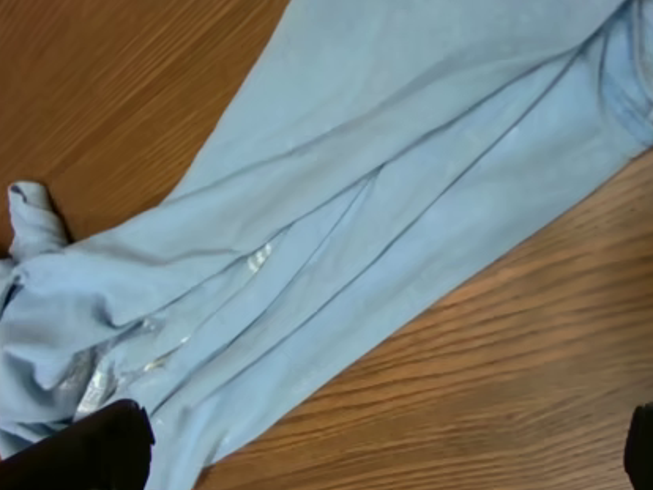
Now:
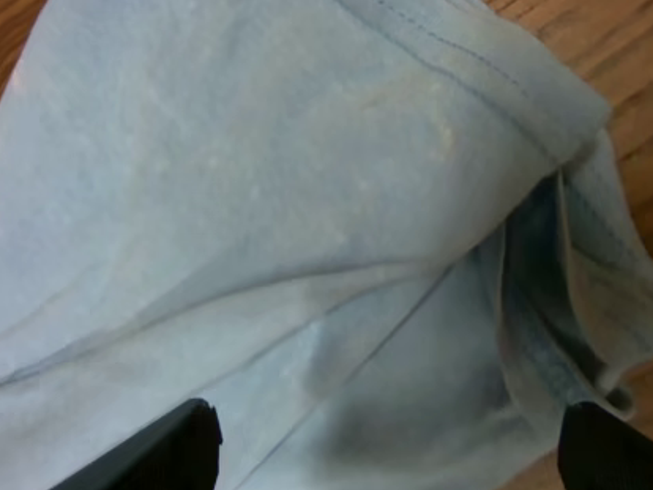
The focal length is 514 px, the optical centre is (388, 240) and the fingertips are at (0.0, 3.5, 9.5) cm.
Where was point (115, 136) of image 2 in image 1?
[374, 0]
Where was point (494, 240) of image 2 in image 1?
[597, 43]
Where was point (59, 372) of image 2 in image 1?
[325, 141]
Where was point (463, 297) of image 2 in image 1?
[577, 81]
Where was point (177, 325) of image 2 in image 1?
[411, 98]
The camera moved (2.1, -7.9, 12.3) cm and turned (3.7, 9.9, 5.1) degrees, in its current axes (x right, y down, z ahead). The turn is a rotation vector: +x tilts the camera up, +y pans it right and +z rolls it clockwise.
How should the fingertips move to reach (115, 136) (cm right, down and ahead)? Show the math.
In image 1: (374, 0)
Lens distortion: small
Corrected for the turn = (374, 0) rotated by (-3.7, -9.9, -5.1) degrees = (266, 40)
Shift in x = 266 - 115 = 151 px
Pixels from centre = 266 - 388 = -122 px
Depth = (focal length * move right - pixels from centre * move ahead) / shift = (514 * 2.1 - (-122) * 12.3) / 151 = (1079.4 - (-1500.6)) / 151 = 2580 / 151 = 17.1 cm
Right of the camera = (x - centre x) * depth / focal length = (115 - 388) * 17.1 / 514 = -9.1 cm
Down from the camera = (y - centre y) * depth / focal length = (136 - 240) * 17.1 / 514 = -3.5 cm
Offset = (right, down, depth) - fingertips = (-9.1, -3.5, 17.1) - (0.0, 3.5, 9.5) = (-9.1, -7.0, 7.6) cm
Between the fingers? no
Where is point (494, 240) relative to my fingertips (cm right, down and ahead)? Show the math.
In image 1: (597, 43)
Lens distortion: small
Corrected for the turn = (597, 43) rotated by (-3.7, -9.9, -5.1) degrees = (481, 76)
Shift in y = 76 - 240 = -164 px
Pixels from centre = 76 - 240 = -164 px
Depth = (focal length * move down - pixels from centre * move ahead) / shift = (514 * (-7.9) - (-164) * 12.3) / (-164) = (-4060.6 - (-2017.2)) / (-164) = -2043.4 / (-164) = 12.5 cm
Right of the camera = (x - centre x) * depth / focal length = (494 - 388) * 12.5 / 514 = 2.6 cm
Down from the camera = (y - centre y) * depth / focal length = (240 - 240) * 12.5 / 514 = 0.0 cm
Offset = (right, down, depth) - fingertips = (2.6, 0.0, 12.5) - (0.0, 3.5, 9.5) = (2.6, -3.5, 3.0) cm
Between the fingers? no
